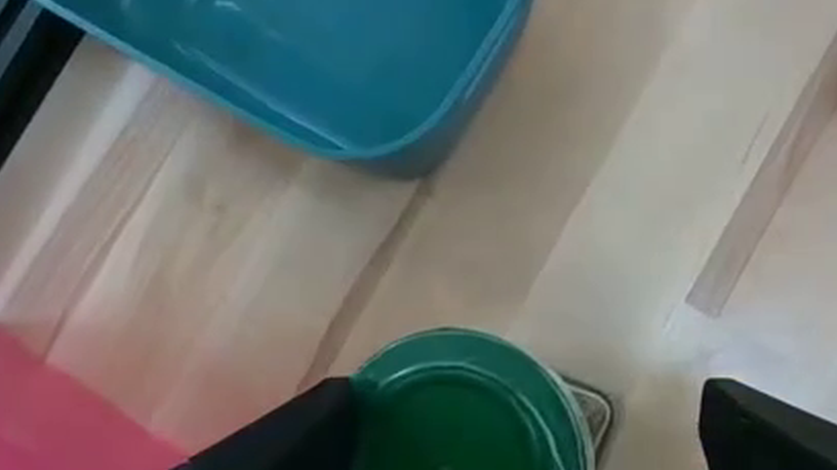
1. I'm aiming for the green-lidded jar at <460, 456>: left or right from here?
Left
